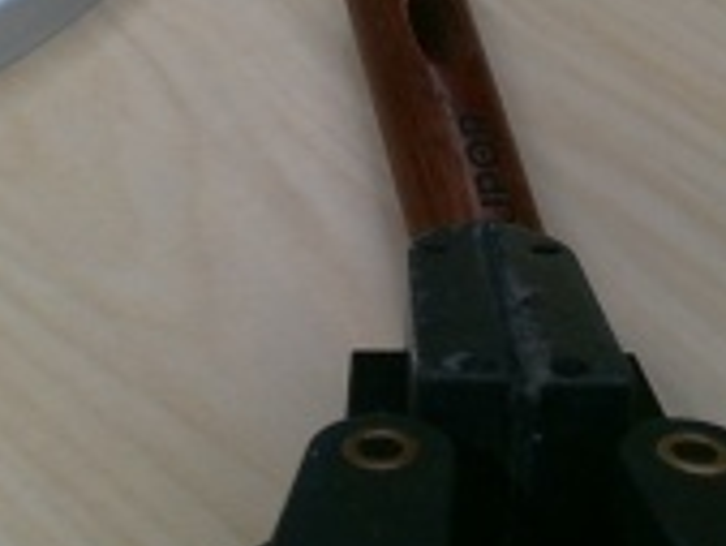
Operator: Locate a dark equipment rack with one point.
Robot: Not found.
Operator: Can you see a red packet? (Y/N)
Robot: N.
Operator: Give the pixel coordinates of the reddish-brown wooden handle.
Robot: 440,92
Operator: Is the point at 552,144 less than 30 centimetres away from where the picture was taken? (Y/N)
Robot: Y.
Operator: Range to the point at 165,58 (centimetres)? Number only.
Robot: 15.0
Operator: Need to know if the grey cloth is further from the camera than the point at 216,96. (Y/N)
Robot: No grey cloth in this image.
